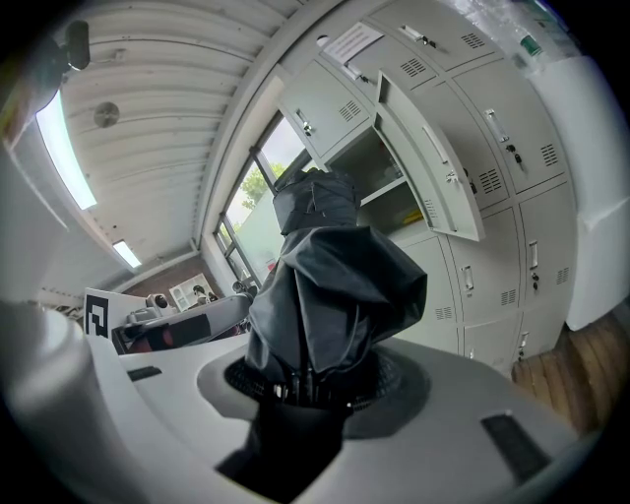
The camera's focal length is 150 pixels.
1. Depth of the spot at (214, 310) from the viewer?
The camera is 11 cm from the spot at (214, 310).
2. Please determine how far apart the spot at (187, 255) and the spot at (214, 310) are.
It comes to 453 cm.
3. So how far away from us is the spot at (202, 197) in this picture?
The spot at (202, 197) sits about 217 cm away.
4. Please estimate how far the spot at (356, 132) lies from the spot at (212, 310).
I get 64 cm.
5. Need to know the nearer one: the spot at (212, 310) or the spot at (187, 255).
The spot at (212, 310) is nearer.
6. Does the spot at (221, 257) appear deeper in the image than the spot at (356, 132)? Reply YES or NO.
YES
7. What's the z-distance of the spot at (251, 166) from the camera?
It's about 183 cm away.
